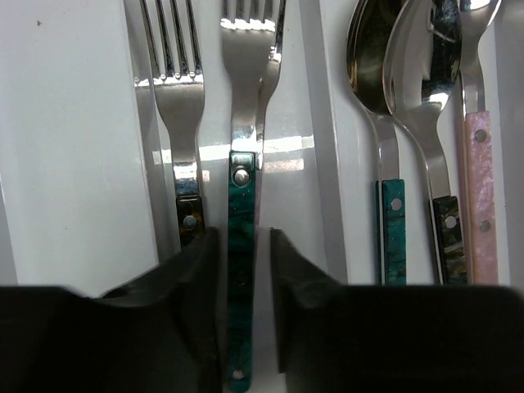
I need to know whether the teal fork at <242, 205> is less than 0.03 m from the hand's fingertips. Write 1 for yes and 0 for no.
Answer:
1
